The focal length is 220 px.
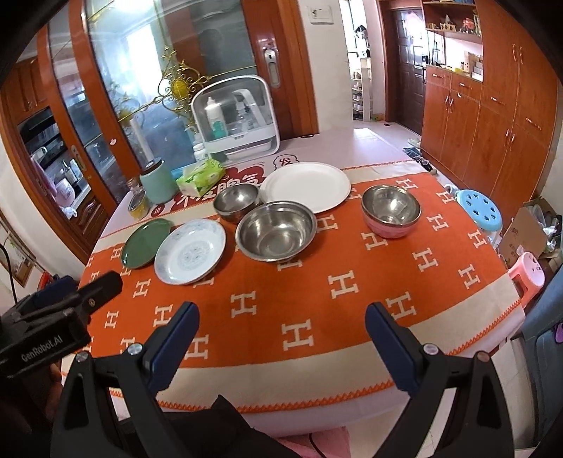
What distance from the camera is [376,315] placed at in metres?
0.100

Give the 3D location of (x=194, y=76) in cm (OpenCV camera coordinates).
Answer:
(-31.5, -59.7, 55.2)

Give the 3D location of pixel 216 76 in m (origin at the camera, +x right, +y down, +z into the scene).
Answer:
(-0.233, -0.595, 0.572)

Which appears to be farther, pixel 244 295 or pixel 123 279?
pixel 123 279

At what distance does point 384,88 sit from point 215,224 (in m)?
3.309

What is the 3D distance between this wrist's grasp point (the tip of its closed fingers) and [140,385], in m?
0.095

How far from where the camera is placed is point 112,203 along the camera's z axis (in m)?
0.855

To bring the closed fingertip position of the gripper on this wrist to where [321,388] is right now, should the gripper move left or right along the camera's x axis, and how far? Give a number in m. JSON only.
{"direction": "right", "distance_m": 0.052}

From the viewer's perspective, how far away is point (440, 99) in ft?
4.008

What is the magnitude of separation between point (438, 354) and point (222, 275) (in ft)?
1.245

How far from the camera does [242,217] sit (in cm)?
45.2

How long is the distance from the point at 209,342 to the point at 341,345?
0.207m

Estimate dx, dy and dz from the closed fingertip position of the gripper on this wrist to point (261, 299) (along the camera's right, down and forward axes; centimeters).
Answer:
(-3.5, 5.8, 22.0)

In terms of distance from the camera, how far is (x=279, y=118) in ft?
2.381

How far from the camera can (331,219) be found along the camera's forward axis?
0.445 meters

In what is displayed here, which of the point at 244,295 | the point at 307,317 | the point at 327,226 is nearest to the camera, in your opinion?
the point at 307,317

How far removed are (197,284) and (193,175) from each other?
0.350 meters

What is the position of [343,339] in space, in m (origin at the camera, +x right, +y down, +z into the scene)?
(0.090, 0.139, 0.281)

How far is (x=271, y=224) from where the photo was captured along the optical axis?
1.439 ft

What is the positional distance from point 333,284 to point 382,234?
129 millimetres

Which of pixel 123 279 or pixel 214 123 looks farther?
pixel 214 123

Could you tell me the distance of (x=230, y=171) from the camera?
0.673 m

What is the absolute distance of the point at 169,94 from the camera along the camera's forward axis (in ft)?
1.889

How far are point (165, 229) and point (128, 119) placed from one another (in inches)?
22.41

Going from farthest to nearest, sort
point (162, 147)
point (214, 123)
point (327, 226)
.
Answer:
point (162, 147) → point (214, 123) → point (327, 226)

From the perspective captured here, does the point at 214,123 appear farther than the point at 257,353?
Yes

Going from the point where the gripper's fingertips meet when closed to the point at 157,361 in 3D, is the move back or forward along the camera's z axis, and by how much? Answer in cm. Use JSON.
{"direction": "back", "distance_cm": 6.2}
